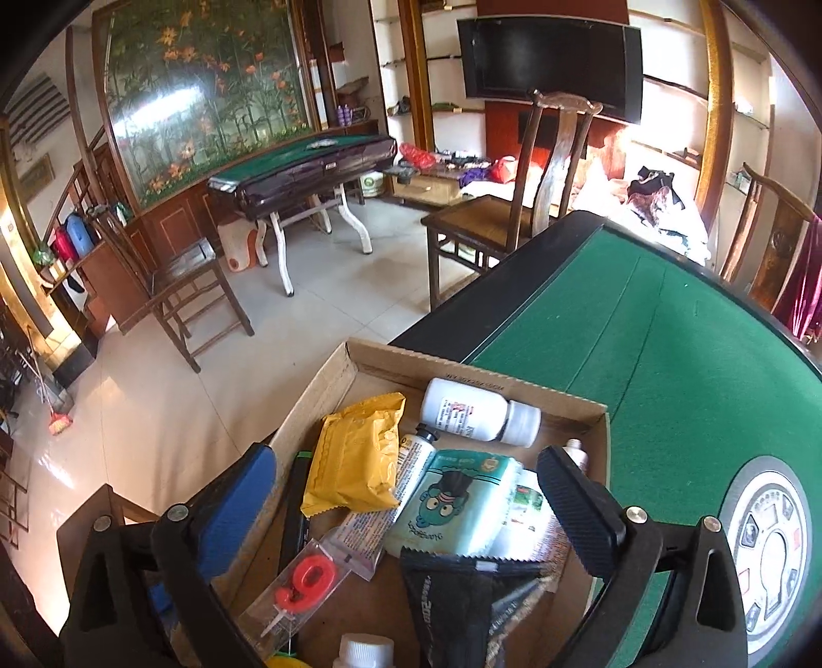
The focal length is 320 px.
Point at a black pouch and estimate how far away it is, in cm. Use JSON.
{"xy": [466, 604], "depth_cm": 10.1}
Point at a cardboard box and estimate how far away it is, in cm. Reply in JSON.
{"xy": [360, 369], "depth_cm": 25.2}
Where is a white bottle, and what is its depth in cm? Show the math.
Pixel: (461, 409)
Edge pixels: (474, 439), (487, 390)
Size in pixels = sqrt((487 - 474)^2 + (439 - 390)^2) = 51 px
True size ≈ 3.2 cm
Distance from the camera = focal length * true size / size in pixels = 320 * 3.2 / 51 = 20.1 cm
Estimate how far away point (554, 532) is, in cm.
15.3
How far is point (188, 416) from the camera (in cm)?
118.5
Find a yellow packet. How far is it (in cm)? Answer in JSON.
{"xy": [352, 471], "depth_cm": 15.8}
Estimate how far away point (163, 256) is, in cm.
186.8
